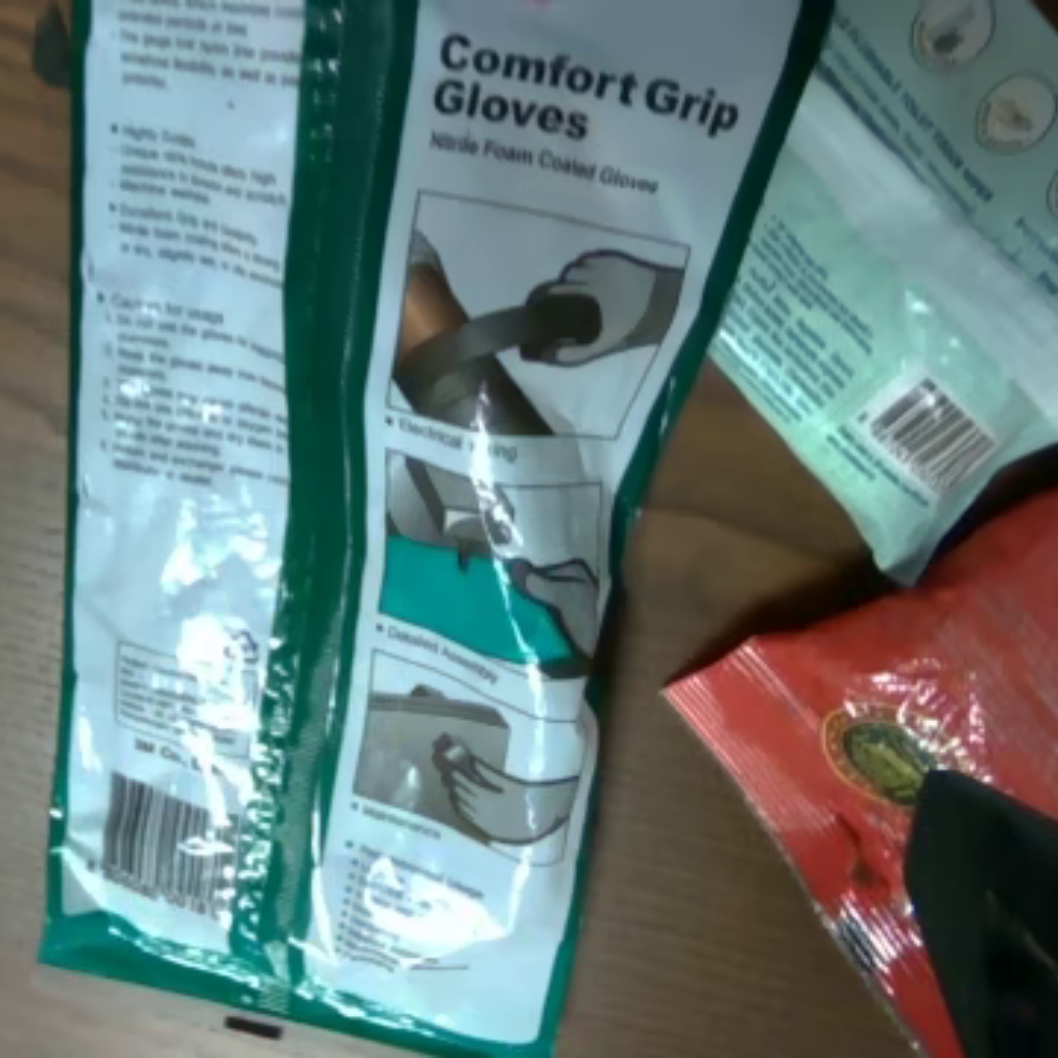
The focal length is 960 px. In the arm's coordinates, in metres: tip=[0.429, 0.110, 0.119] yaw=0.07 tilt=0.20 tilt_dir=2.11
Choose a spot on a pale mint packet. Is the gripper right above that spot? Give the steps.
Pale mint packet: pixel (941, 265)
Going straight down, the gripper lands at: (449, 577)
Offset right in the picture ≈ 0.087 m
Offset up in the picture ≈ 0.061 m
Picture right, in the arm's axes = (cos(yaw), sin(yaw)) = (cos(0.07), sin(0.07)) = (0.998, 0.070)
Picture up, in the arm's axes = (-sin(yaw), cos(yaw)) = (-0.070, 0.998)
Move = offset right × picture right + offset up × picture up = 0.087 × (0.998, 0.070) + 0.061 × (-0.070, 0.998) = (0.083, 0.067) m
Goal = tip + move = (0.429, 0.110) + (0.083, 0.067) = (0.512, 0.177) m
Distance to move = √(0.083² + 0.067²) = 0.107 m
Lined up (within 0.02 m)? 0.107 ≥ 0.02, so no
